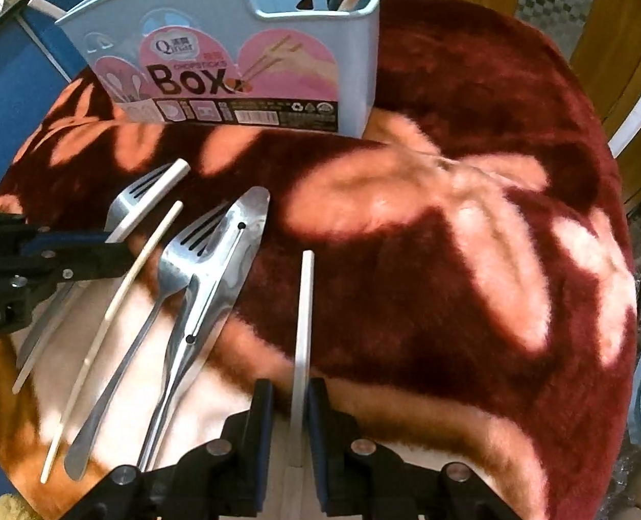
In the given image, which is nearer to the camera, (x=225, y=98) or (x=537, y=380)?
(x=537, y=380)

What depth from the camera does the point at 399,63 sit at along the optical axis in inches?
7.55

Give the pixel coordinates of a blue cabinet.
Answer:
[5,123]

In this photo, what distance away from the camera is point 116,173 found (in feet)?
0.565

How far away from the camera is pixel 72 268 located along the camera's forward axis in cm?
10.9

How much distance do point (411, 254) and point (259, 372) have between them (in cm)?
8.2

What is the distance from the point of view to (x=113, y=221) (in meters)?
0.151

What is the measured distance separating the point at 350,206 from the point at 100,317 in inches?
5.53

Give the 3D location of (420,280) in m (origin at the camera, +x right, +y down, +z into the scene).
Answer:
(0.043, 0.008, 0.130)

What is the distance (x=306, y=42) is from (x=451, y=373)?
15.6cm

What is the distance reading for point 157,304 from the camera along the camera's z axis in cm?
13.1

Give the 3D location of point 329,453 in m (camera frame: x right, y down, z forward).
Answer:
(0.003, 0.052, 0.073)

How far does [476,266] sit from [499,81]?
164mm

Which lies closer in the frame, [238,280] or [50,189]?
[238,280]

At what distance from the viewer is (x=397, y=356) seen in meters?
0.118

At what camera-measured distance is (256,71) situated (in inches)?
5.46

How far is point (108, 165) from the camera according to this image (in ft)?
0.582
